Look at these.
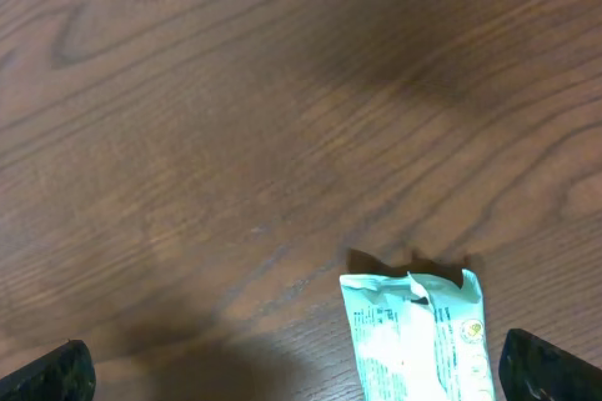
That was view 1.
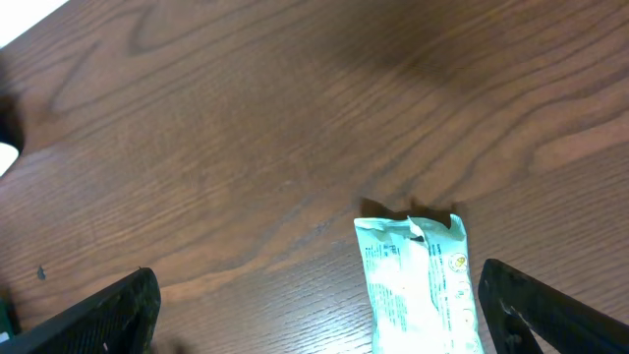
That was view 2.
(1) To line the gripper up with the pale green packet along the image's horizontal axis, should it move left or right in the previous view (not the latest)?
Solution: right
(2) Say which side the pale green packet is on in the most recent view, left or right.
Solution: right
